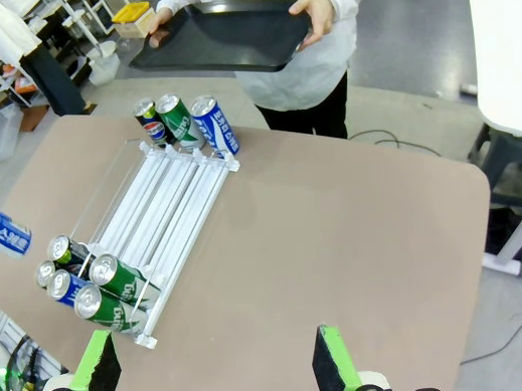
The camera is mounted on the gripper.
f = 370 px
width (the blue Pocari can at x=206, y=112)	49 mm
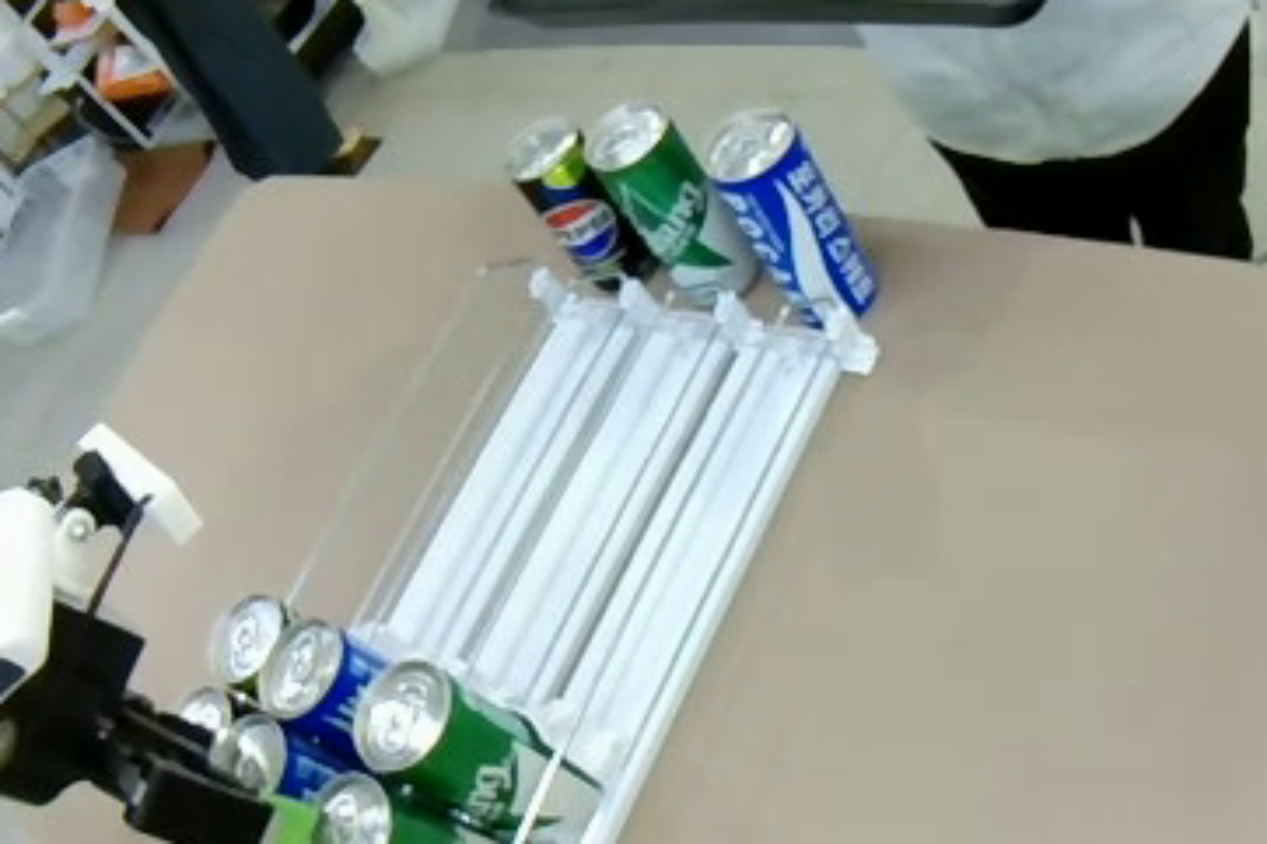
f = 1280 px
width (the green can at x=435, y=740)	53 mm
